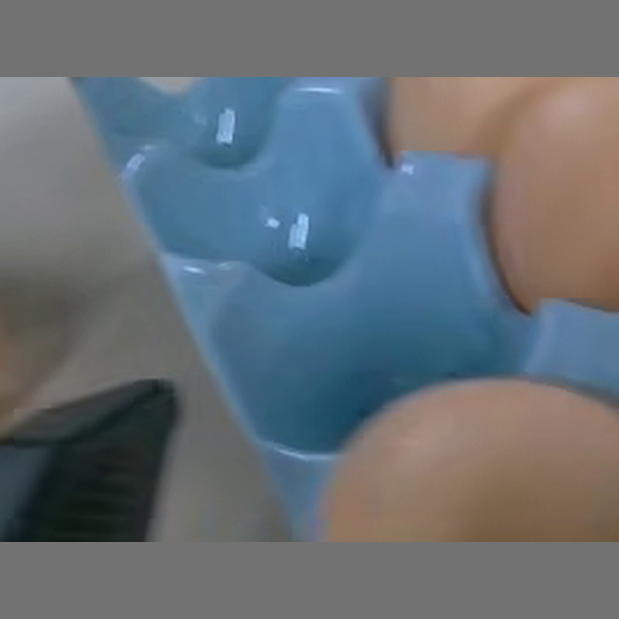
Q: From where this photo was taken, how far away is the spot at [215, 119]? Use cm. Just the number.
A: 20.6
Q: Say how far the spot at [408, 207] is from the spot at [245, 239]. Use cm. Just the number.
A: 4.3
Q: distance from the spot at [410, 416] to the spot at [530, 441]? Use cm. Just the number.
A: 1.5
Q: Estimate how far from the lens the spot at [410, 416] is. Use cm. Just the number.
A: 11.1
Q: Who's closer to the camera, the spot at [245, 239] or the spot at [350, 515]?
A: spot at [350, 515]
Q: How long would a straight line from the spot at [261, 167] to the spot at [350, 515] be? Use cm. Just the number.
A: 9.5
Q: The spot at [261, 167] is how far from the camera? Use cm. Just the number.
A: 18.5
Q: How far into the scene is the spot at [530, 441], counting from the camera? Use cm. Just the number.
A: 10.3
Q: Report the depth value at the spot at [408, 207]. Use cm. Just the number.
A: 15.1
